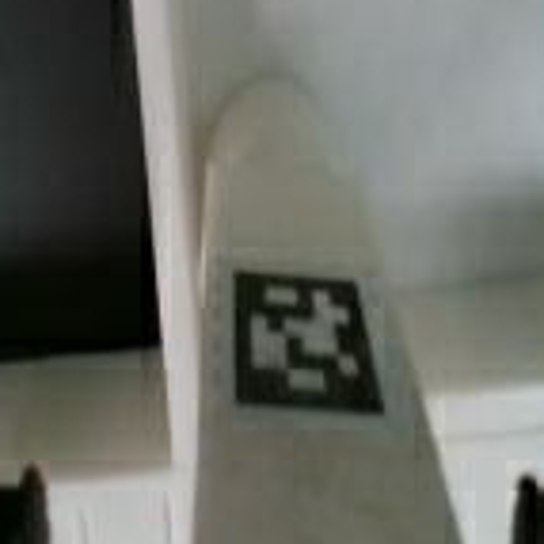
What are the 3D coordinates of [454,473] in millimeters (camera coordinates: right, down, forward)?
(42, 26, 145)

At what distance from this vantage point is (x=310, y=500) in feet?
0.25

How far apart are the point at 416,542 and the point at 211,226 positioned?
0.170 ft

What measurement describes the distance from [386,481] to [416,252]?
0.08 m

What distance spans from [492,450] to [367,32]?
0.204 ft

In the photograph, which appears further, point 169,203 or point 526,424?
point 526,424

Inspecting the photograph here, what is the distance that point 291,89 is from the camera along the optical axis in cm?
14.3

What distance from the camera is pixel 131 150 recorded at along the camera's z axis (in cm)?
14.9

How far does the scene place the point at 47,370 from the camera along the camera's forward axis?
0.16 m

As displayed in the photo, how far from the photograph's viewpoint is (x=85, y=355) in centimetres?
16.5

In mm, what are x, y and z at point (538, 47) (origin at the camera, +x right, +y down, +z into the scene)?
(62, -30, 144)

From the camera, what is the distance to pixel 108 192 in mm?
152

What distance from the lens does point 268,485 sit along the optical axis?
0.08 metres

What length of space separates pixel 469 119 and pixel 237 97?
0.06m

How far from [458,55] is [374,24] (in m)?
0.02

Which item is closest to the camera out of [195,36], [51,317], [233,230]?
[233,230]

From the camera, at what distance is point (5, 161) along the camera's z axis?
0.488ft

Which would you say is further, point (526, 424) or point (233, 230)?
point (526, 424)

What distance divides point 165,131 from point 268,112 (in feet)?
0.09

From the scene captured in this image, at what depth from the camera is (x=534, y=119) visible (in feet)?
0.49

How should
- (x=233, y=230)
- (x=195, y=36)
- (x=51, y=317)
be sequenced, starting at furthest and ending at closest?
(x=51, y=317), (x=195, y=36), (x=233, y=230)

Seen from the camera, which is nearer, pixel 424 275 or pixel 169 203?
pixel 169 203

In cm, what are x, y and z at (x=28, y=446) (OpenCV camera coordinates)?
(-6.1, 2.4, 14.8)
